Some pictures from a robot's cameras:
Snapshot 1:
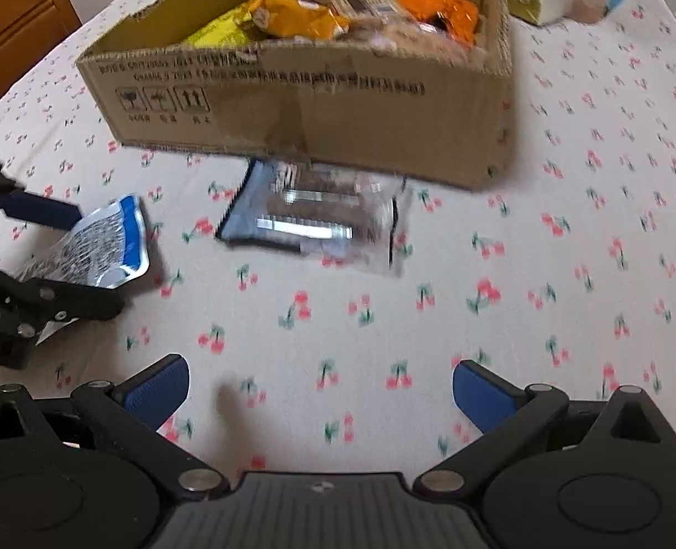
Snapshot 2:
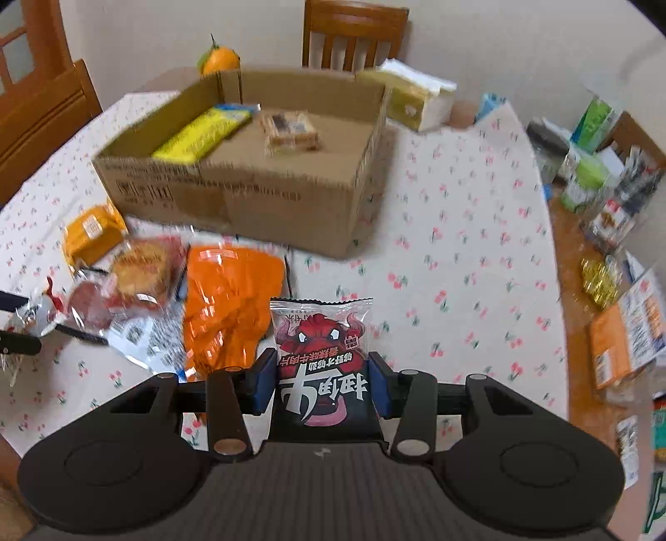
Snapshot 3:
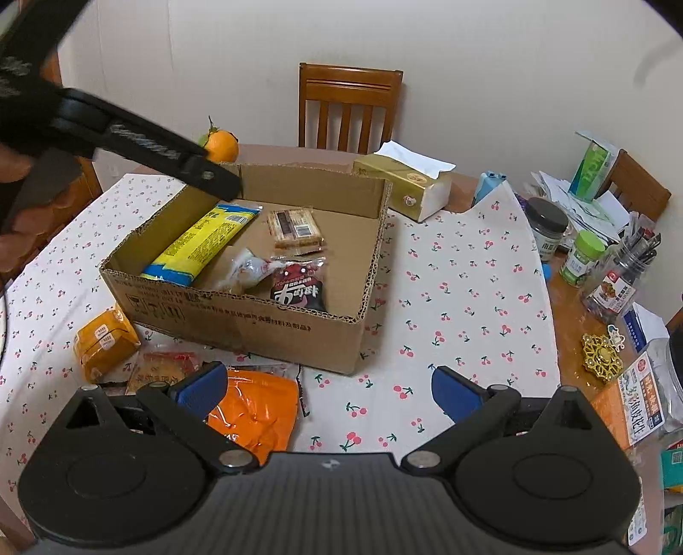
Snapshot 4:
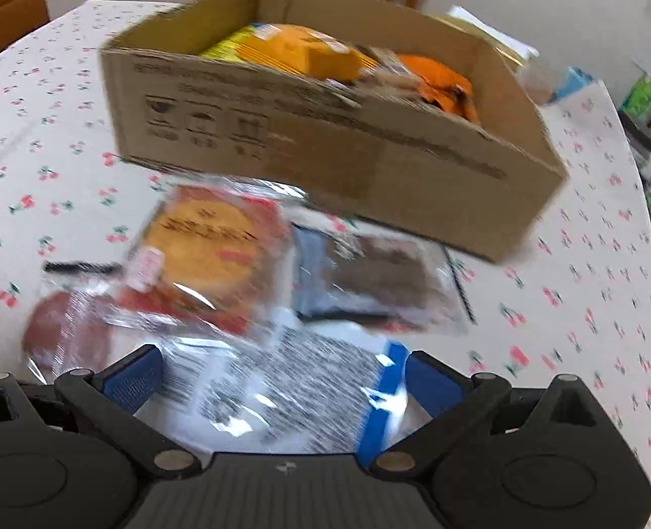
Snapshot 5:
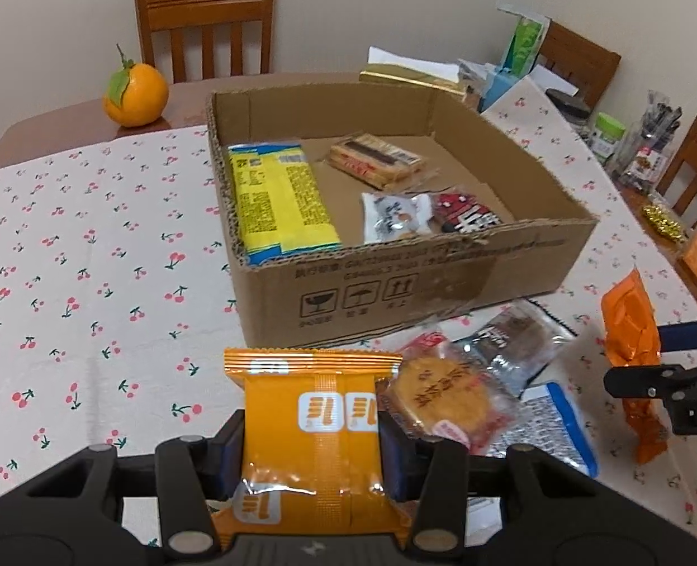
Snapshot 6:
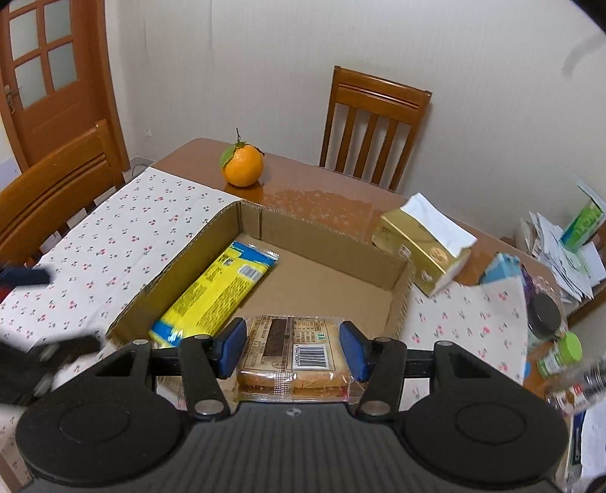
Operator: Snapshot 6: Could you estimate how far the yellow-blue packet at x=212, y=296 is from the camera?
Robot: 12.5in
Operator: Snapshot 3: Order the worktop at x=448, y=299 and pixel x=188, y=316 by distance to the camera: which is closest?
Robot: Pixel x=188, y=316
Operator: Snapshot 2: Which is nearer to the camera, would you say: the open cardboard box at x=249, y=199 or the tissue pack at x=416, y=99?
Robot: The open cardboard box
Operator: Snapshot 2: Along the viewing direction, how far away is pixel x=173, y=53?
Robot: 42.7in
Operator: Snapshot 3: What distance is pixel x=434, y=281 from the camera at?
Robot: 14.4in
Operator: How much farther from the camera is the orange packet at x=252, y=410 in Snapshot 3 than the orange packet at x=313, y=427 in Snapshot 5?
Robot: 3.5in
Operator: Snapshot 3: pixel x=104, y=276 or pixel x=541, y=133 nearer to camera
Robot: Pixel x=104, y=276
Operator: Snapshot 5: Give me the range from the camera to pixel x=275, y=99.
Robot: 14.6in
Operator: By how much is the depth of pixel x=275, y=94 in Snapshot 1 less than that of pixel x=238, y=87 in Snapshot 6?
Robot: 38.7in
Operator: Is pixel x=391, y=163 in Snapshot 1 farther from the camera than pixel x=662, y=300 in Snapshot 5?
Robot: No
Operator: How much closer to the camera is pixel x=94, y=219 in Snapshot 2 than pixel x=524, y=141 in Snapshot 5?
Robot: 11.0in
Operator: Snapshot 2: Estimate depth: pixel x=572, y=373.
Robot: 8.2in
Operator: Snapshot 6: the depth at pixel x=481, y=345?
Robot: 12.9in
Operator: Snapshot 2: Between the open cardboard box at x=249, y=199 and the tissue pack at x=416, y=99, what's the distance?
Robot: 11.7in
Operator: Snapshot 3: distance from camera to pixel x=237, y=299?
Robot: 8.9in
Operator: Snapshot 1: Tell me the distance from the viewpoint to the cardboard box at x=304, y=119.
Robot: 7.9in
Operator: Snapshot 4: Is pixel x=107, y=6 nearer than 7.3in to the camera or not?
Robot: No
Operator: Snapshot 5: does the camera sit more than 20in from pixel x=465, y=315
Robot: No
